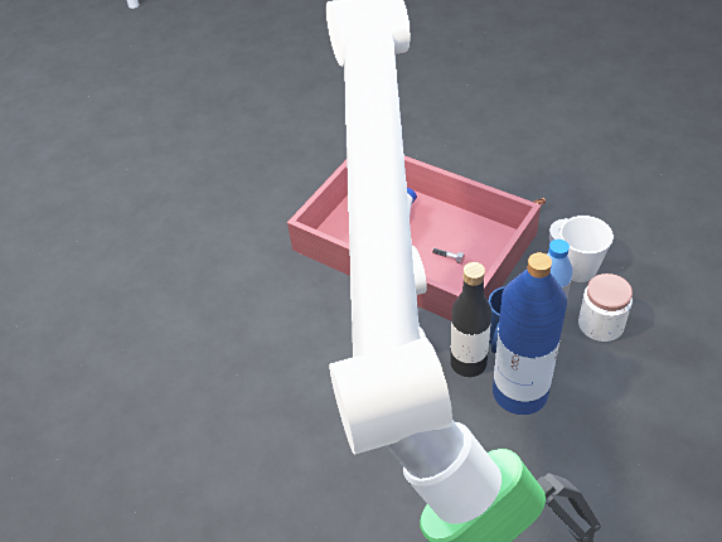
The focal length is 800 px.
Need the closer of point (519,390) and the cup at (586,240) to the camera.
point (519,390)
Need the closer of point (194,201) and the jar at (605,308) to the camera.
jar at (605,308)
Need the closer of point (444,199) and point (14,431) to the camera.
point (14,431)
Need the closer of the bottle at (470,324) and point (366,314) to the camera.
point (366,314)
